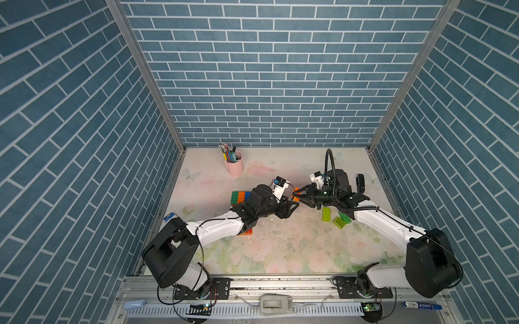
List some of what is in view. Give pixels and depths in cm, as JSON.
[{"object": "lime tilted lego brick", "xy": [338, 221], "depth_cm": 91.2}, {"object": "pink pen cup", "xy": [234, 169], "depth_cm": 105.5}]
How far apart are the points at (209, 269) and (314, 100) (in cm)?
91.7
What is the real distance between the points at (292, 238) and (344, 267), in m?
0.232
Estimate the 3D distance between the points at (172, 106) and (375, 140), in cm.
118.6
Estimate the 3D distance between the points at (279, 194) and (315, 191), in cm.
13.4
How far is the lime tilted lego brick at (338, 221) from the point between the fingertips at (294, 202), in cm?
25.6
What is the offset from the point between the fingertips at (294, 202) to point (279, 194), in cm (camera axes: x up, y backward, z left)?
4.2, 7.6, 6.3
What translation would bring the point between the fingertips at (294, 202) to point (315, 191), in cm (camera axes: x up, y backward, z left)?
5.4, 6.6, -7.0
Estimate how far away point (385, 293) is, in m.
0.744
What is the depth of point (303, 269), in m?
0.802
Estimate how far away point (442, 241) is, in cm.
44.0
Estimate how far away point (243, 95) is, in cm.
99.8
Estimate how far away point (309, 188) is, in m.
0.768
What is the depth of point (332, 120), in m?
1.124
